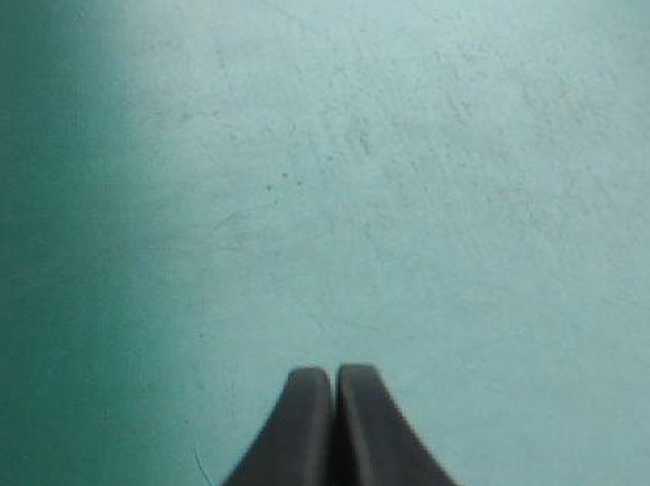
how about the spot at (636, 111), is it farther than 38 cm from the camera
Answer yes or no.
yes
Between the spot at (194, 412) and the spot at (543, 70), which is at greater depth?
The spot at (543, 70) is the more distant one.
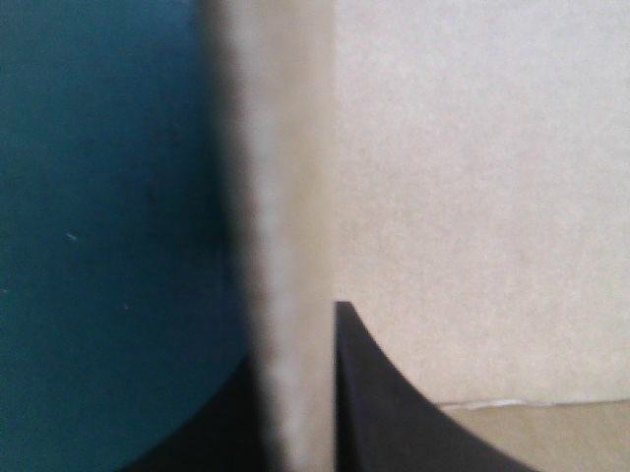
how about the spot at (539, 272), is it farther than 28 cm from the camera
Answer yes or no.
no
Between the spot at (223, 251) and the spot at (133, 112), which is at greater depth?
The spot at (223, 251) is the more distant one.
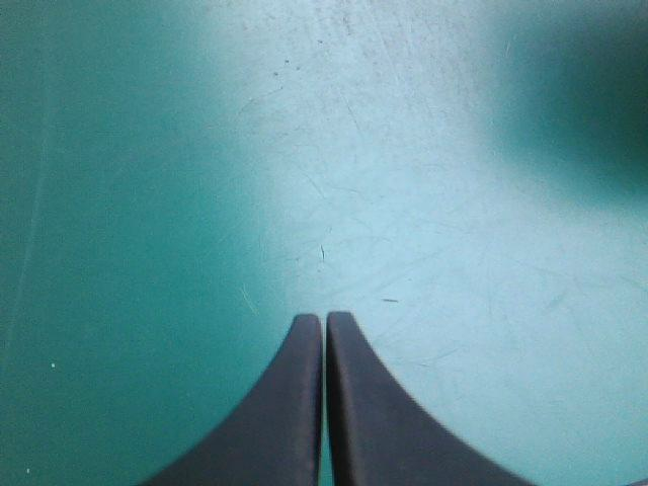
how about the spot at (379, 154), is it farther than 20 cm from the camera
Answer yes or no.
yes
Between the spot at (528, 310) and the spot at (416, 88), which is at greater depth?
The spot at (416, 88) is the more distant one.
